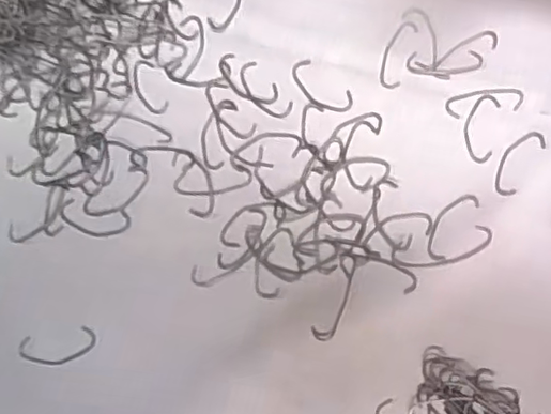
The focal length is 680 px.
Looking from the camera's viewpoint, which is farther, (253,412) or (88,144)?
(88,144)

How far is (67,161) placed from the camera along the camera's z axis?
38.6cm

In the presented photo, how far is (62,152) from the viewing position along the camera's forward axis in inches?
15.27

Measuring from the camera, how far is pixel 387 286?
342 mm

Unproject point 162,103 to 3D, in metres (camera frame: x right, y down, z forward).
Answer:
(-0.060, -0.057, 0.385)

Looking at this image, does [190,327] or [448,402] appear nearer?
[448,402]

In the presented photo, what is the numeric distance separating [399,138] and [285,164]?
63mm

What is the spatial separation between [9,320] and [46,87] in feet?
0.41

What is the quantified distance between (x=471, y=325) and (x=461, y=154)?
90mm

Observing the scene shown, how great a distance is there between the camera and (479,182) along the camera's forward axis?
1.131 ft

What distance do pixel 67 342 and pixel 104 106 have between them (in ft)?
0.41

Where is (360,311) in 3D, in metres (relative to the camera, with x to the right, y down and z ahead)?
(0.044, 0.053, 0.342)

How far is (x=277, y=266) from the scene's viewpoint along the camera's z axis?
356 millimetres

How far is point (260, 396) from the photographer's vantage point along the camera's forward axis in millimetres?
345

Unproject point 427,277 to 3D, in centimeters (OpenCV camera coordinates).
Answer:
(7.8, 3.6, 33.9)

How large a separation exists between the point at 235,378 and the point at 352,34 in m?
0.19

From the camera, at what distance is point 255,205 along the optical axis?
36.5cm

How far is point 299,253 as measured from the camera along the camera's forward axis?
35.5 cm

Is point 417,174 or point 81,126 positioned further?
point 81,126

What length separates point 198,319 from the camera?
1.181 ft

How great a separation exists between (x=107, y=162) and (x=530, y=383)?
248mm
